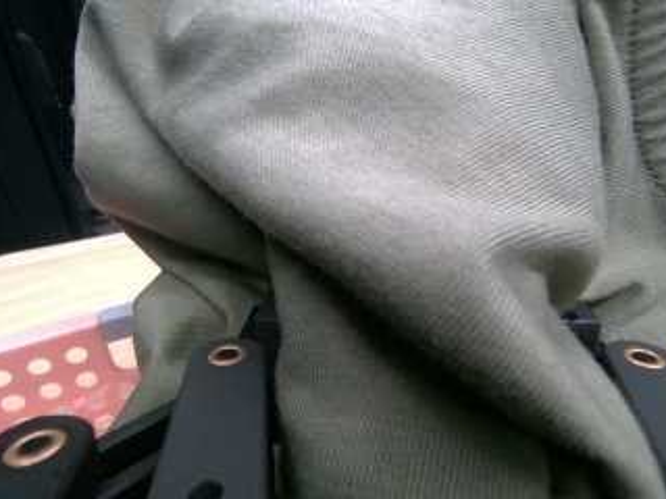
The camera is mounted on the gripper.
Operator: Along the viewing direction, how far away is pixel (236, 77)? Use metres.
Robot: 0.075
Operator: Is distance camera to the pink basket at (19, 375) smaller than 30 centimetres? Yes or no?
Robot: Yes
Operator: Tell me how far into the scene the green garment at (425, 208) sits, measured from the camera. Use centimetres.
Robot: 6.1
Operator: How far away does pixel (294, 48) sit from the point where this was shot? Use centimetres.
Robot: 7.1
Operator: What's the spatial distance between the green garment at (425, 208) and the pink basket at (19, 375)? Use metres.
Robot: 0.228
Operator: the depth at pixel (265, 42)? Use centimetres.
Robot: 7.3
